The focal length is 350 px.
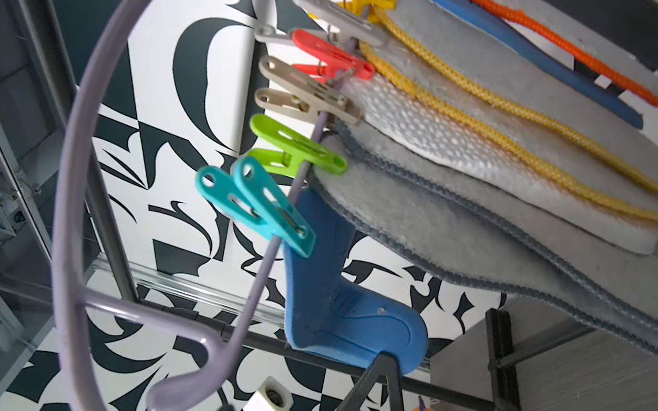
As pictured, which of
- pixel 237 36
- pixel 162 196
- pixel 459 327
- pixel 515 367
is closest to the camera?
pixel 237 36

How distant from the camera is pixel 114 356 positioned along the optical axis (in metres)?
0.85

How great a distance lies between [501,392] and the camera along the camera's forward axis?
24.12 inches

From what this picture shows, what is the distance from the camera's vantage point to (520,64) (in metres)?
0.21

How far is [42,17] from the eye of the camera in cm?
24.3

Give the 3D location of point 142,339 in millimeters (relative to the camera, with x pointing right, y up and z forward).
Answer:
(-436, -301, 892)

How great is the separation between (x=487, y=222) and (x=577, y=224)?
0.194 ft

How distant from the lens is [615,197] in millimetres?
193

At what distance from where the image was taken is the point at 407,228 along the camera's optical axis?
0.587 feet

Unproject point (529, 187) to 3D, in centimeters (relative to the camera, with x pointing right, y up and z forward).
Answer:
(11.5, 0.9, 19.0)

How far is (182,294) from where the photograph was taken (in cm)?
97.4

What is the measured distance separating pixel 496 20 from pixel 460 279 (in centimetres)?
15.3

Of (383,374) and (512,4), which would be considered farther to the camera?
(383,374)

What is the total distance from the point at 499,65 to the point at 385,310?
185 mm

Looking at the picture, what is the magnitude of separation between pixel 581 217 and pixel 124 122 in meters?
0.68

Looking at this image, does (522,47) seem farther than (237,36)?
No

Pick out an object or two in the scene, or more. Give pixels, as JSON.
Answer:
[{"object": "pale lilac arched plastic hanger", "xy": [78, 152]}]

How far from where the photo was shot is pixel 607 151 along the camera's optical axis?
19.9 centimetres
